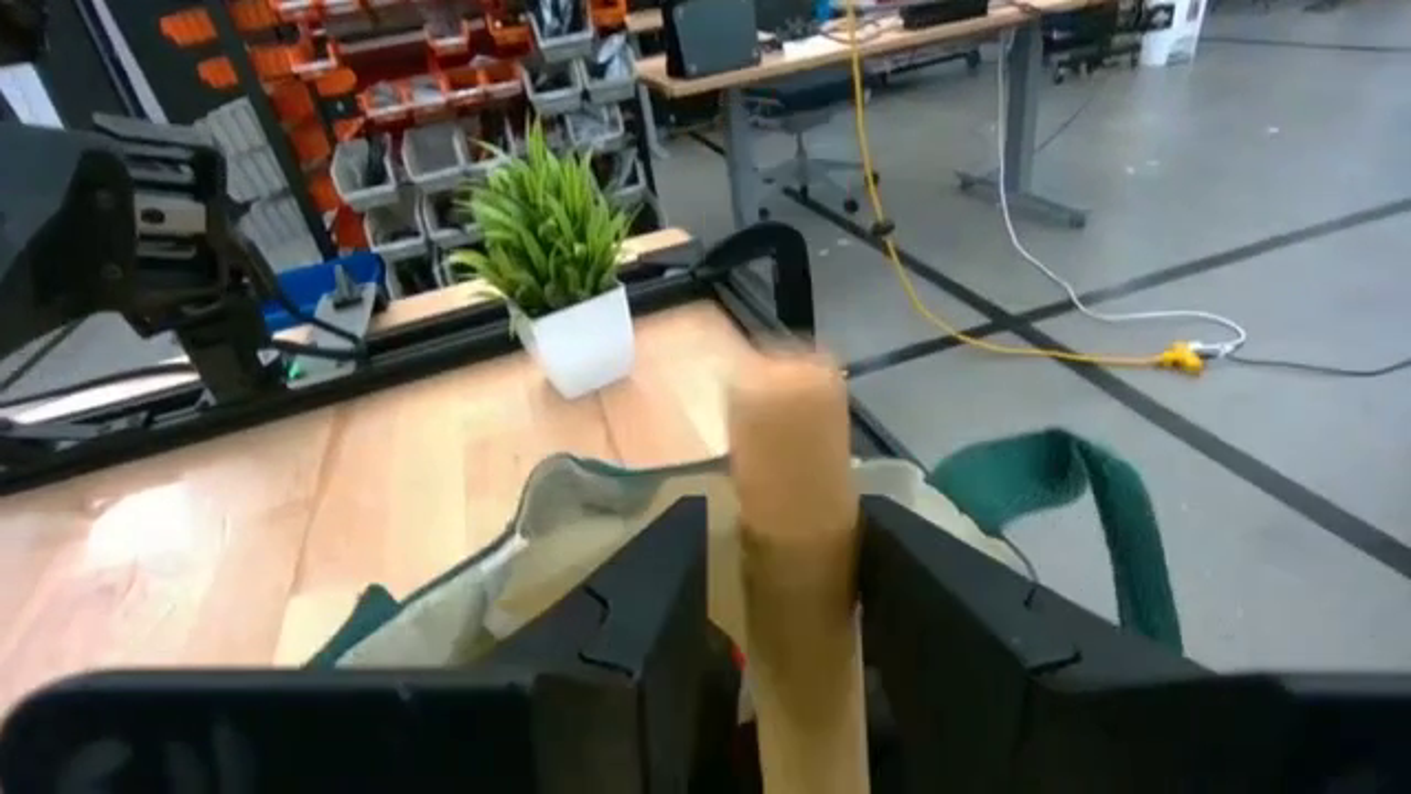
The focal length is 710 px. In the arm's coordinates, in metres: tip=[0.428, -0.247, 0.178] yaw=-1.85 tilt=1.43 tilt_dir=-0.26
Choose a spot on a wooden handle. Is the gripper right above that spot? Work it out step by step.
Wooden handle: pixel (790, 530)
Where the gripper would land: (777, 520)
Error right in the image ≈ 0.001 m
Error up in the image ≈ -0.012 m
Image right, in the arm's axes = (cos(yaw), sin(yaw)) = (cos(-1.85), sin(-1.85)) = (-0.276, -0.961)
Image up, in the arm's axes = (-sin(yaw), cos(yaw)) = (0.961, -0.276)
Move = error right × image right + error up × image up = 0.001 × (-0.276, -0.961) + (-0.012) × (0.961, -0.276) = (-0.012, 0.002) m
Goal = tip + move = (0.428, -0.247) + (-0.012, 0.002) = (0.416, -0.245) m
Length of the move = √((-0.012)² + 0.002²) = 0.012 m
Lined up (within 0.02 m)? 0.012 < 0.02, so yes
